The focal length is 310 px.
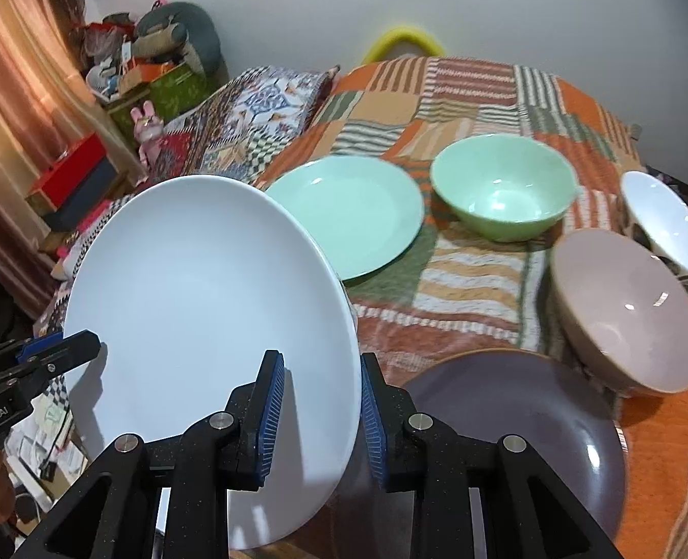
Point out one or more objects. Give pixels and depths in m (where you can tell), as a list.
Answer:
- dark purple plate [529,437]
- green plate [351,218]: 0.326 m
- white plate [203,346]: 0.139 m
- orange patchwork blanket [453,274]: 0.247 m

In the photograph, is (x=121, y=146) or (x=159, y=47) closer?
(x=159, y=47)

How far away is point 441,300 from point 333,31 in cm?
143.2

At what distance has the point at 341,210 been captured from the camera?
336 millimetres

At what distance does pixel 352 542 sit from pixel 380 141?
48.4 cm

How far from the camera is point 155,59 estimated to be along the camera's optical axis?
1.088m

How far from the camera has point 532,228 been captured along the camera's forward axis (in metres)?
0.218

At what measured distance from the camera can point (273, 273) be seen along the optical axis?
0.129m

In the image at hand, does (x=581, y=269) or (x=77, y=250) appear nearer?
(x=581, y=269)

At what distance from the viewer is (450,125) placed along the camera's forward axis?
438 mm

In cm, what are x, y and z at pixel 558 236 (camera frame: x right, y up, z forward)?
(20.3, 4.1, 24.5)

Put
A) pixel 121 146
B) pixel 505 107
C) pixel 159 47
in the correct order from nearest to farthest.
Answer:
pixel 505 107 → pixel 159 47 → pixel 121 146

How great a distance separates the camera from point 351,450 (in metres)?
0.099

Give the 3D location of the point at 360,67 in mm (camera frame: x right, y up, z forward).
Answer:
(55, 553, 688)

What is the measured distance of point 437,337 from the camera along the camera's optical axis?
0.216 m

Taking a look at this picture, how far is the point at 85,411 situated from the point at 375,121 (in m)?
0.580

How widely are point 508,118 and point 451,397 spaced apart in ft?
1.648

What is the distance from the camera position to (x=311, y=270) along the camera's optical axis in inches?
4.74
